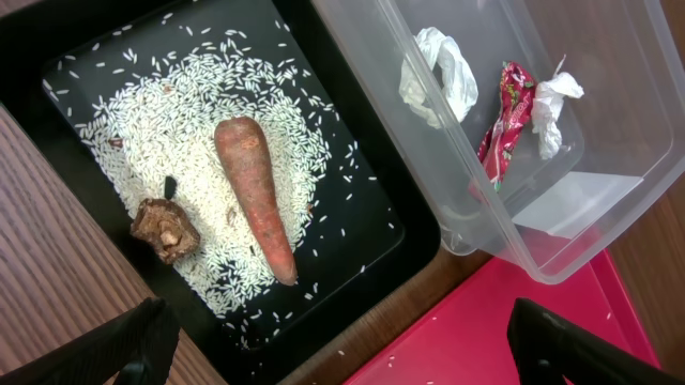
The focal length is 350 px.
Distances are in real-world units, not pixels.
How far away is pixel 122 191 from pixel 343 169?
0.159 meters

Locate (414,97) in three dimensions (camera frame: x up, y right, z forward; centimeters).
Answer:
(5.8, 4.4, 21.1)

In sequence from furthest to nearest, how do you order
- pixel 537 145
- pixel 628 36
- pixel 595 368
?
pixel 537 145 → pixel 628 36 → pixel 595 368

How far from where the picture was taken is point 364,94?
24.7cm

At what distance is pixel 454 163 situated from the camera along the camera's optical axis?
21.5 centimetres

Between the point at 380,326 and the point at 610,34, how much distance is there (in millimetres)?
296

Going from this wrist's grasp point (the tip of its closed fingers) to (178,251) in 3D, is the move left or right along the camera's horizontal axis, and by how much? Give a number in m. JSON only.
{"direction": "left", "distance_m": 0.108}

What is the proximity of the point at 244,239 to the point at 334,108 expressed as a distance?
4.85 inches

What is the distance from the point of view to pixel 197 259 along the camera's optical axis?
0.825 ft

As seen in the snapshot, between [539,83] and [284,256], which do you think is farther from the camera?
[539,83]

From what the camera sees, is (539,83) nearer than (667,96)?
No

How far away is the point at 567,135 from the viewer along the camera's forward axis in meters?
0.336

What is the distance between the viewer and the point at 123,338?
7.4 centimetres

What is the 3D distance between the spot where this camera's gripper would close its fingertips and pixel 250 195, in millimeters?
155

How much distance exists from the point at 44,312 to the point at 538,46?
0.445 m

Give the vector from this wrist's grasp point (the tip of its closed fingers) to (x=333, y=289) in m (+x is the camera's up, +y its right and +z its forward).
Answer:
(-0.045, -0.007, 0.189)

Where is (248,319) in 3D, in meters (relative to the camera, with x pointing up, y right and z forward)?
(-0.096, -0.072, 0.265)

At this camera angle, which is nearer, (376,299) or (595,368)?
(595,368)

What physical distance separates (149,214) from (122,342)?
0.173m

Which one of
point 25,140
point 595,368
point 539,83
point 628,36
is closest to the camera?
point 595,368

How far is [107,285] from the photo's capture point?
0.782 ft

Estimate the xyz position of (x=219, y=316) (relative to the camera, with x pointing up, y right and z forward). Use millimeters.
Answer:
(-92, -92, 259)

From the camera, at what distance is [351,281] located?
0.287 meters

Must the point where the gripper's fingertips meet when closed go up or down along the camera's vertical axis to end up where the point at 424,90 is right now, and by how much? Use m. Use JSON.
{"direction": "up", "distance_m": 0.092}

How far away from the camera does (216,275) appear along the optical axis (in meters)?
0.257

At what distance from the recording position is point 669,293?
41.1cm

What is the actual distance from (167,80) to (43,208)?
0.382 ft
